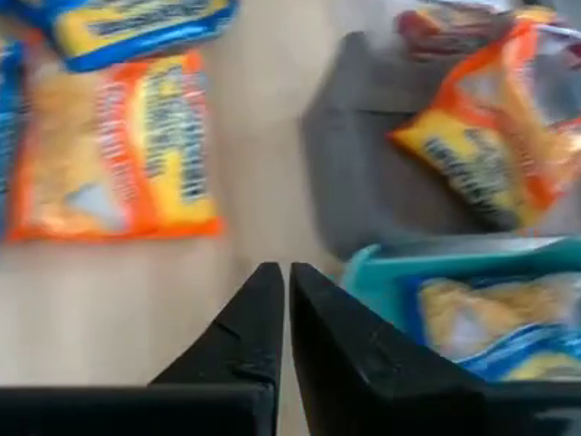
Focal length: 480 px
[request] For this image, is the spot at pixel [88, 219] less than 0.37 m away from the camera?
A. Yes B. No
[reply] A. Yes
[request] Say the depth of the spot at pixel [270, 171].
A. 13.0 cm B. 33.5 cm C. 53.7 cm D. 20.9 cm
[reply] B. 33.5 cm
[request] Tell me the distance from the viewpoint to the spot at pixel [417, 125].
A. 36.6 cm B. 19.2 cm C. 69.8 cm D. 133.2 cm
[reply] A. 36.6 cm
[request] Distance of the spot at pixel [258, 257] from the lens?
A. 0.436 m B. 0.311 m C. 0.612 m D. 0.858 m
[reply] B. 0.311 m
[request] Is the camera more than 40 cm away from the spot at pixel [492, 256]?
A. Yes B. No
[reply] B. No
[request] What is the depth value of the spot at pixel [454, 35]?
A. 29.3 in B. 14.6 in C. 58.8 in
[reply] B. 14.6 in
